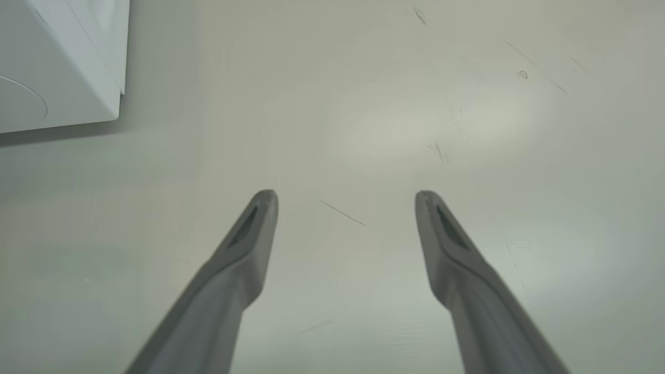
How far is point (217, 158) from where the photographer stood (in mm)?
427

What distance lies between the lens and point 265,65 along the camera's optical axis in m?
0.496

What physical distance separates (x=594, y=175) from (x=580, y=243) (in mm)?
96

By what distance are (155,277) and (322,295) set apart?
17.7 cm

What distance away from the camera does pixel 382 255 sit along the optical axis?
41.6cm

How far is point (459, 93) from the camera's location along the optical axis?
543 mm

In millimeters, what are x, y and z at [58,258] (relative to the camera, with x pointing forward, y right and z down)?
(350, -282, 73)

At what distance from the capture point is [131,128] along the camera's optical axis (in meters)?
0.421

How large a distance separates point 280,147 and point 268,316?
206 mm

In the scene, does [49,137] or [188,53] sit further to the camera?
[188,53]

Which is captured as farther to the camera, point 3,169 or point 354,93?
point 354,93

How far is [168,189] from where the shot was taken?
40.0cm

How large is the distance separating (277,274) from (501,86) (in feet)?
1.510

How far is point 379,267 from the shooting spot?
0.410 m

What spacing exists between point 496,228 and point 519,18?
1.357 ft

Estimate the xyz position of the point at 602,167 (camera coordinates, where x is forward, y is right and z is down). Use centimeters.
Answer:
(46.1, 36.1, -2.7)

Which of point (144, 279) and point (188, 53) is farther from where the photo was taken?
point (188, 53)

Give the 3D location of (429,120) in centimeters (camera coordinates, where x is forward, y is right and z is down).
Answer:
(51.1, 14.0, -9.7)

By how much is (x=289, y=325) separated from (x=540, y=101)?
1.605 ft

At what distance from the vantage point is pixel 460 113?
528 mm

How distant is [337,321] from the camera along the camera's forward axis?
1.236ft
